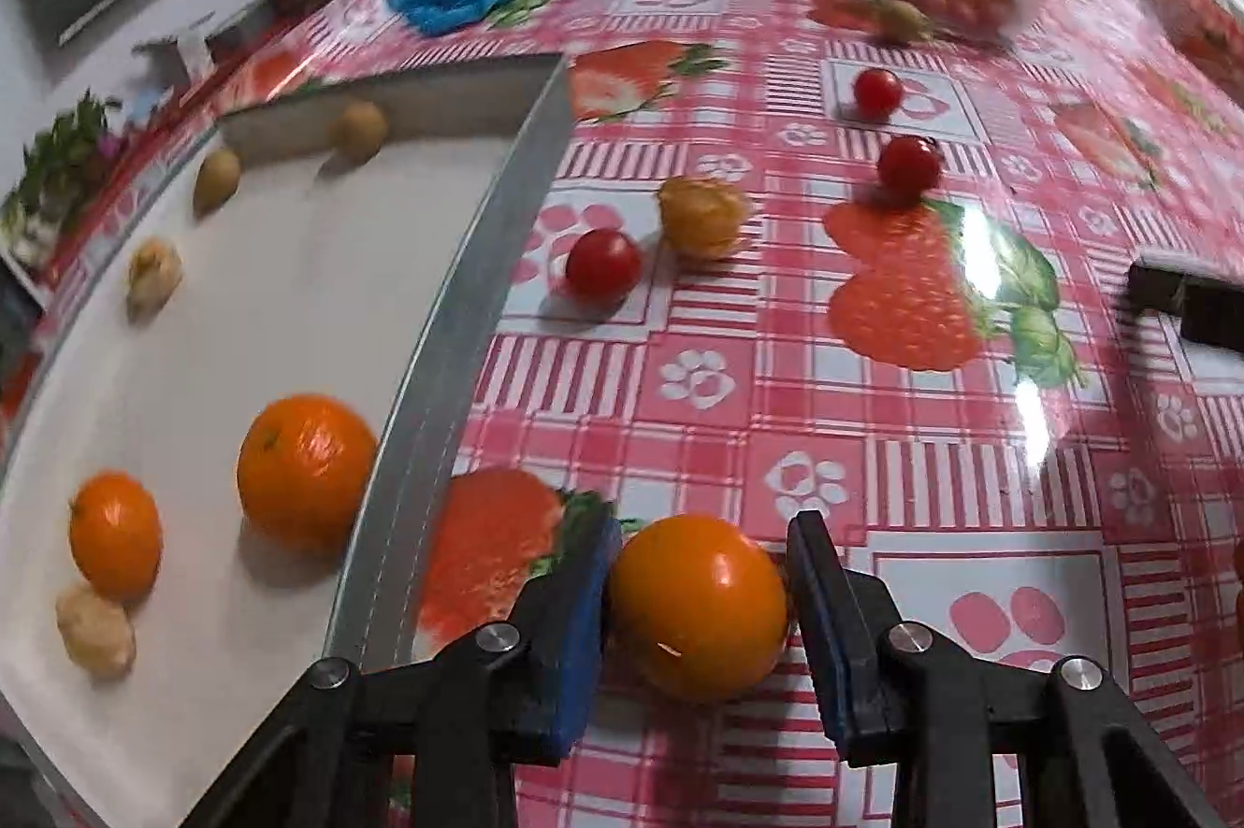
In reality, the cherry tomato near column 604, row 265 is 0.02 m wide.
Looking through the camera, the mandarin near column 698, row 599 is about 0.10 m away.
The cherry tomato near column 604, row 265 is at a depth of 0.15 m.
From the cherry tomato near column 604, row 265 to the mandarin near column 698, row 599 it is 0.09 m.
